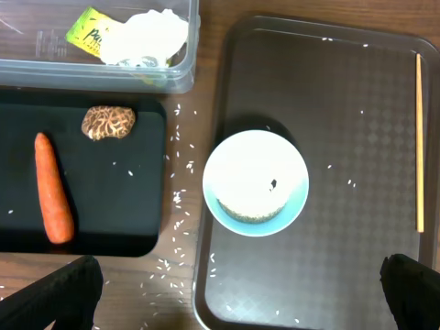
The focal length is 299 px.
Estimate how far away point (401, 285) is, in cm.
8.5
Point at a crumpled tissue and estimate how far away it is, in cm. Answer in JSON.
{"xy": [154, 35], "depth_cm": 36.6}
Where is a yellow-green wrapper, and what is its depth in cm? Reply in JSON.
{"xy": [88, 30], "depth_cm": 37.2}
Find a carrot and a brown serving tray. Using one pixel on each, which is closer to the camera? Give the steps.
Carrot: pixel (53, 187), depth ~ 35.0 cm
Brown serving tray: pixel (360, 101), depth ~ 39.7 cm
Comparison: 35.0 < 39.7
Answer: carrot
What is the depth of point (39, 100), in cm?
37.2
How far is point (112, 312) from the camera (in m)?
0.37
